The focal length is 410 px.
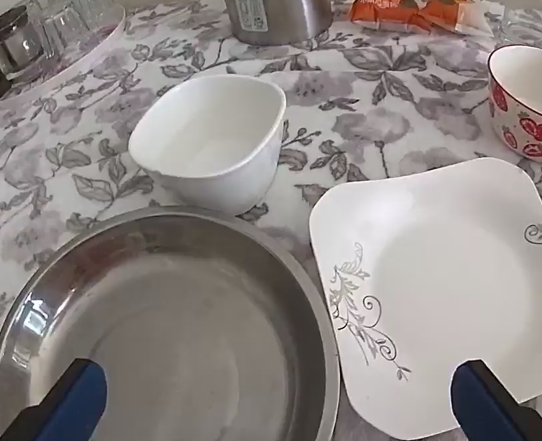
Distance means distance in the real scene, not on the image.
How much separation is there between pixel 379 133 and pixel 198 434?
0.272 metres

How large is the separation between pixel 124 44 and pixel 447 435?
59.8 centimetres

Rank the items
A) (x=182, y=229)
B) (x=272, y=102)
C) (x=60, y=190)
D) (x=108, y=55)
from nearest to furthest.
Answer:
(x=182, y=229) < (x=272, y=102) < (x=60, y=190) < (x=108, y=55)

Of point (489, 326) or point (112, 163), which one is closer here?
point (489, 326)

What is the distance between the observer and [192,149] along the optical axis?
0.349 metres

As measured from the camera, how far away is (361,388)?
0.195m

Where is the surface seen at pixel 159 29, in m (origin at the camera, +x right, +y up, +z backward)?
(-0.163, 0.281, -0.537)

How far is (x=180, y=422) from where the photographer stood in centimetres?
22.3

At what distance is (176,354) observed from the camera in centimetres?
25.0

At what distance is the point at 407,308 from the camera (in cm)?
24.0

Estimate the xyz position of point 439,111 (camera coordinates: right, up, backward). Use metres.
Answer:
(0.153, 0.102, -0.344)

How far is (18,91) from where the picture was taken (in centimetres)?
50.2

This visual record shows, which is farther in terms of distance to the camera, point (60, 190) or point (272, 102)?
point (60, 190)

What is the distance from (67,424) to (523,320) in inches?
9.89

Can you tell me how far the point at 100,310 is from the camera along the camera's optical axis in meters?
0.278

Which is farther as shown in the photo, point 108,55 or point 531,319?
point 108,55

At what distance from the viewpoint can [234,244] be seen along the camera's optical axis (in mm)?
264

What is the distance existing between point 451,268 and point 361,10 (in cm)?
31.7

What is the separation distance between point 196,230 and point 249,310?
6.4 cm

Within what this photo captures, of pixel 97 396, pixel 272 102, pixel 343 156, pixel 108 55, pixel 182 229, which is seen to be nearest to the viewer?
pixel 97 396

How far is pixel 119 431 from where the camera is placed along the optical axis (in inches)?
8.77

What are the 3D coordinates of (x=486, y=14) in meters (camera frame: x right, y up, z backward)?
(0.289, 0.285, -0.448)

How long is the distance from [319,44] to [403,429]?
40.2cm
